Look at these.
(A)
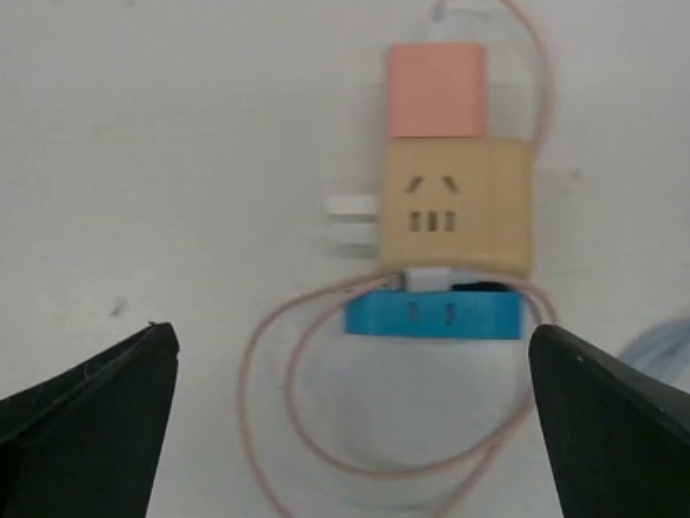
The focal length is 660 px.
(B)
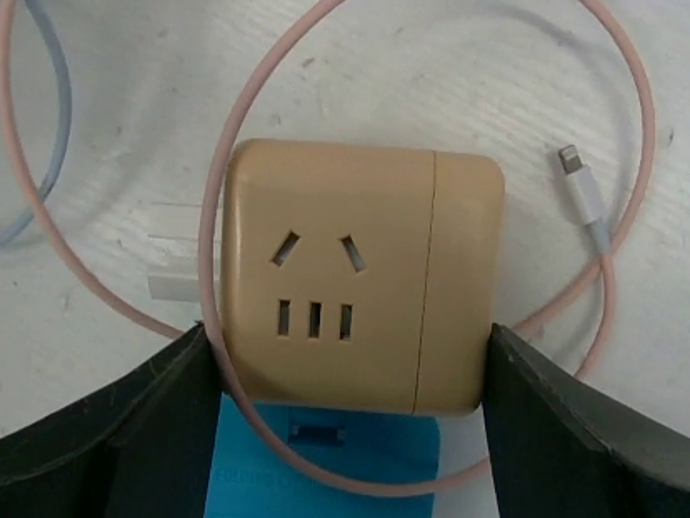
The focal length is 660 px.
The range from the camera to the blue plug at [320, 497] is 15.8 cm.
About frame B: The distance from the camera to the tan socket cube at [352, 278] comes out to 12.8 cm.
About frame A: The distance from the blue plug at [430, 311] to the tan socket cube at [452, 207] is 4.1 cm.
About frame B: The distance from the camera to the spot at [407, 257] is 12.7 cm.
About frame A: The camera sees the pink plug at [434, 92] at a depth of 25.6 cm.
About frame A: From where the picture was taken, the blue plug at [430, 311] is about 22.5 cm away.
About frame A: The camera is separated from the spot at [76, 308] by 31.1 cm.
